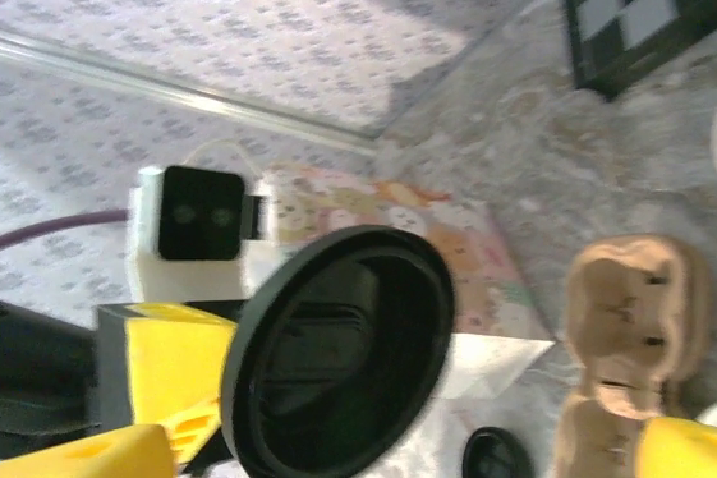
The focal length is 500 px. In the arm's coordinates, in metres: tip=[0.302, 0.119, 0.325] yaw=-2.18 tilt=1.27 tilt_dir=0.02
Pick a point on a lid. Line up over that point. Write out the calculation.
Lid: pixel (336, 357)
Spot straight below the gripper: right of the picture
Offset right in the picture ≈ -0.072 m
Offset up in the picture ≈ 0.034 m
Picture right, in the arm's axes = (cos(yaw), sin(yaw)) = (cos(-2.18), sin(-2.18)) = (-0.572, -0.820)
Picture up, in the arm's axes = (-sin(yaw), cos(yaw)) = (0.820, -0.572)
Move = offset right × picture right + offset up × picture up = -0.072 × (-0.572, -0.820) + 0.034 × (0.820, -0.572) = (0.069, 0.040) m
New position = tip + move = (0.302, 0.119) + (0.069, 0.040) = (0.371, 0.159) m
Length of the move = √(0.069² + 0.040²) = 0.080 m
Lined up before the move (within 0.02 m)? 0.080 ≥ 0.02, so no
